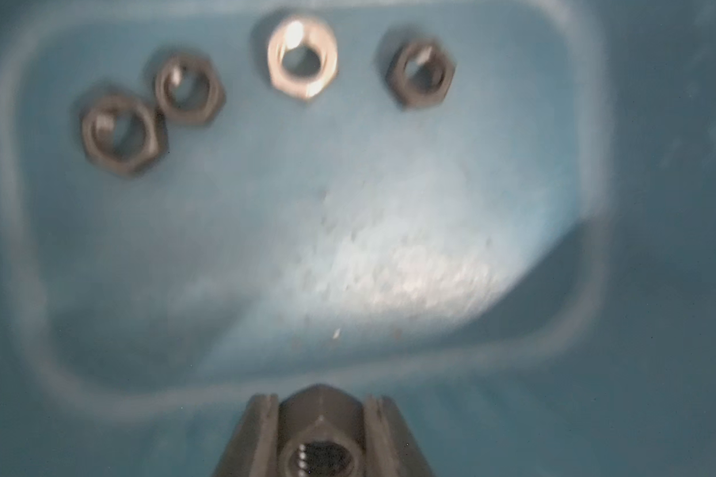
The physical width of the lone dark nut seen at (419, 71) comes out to 22 mm.
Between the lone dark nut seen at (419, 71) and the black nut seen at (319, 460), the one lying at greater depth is the lone dark nut.
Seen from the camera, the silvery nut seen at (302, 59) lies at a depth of 134 mm.
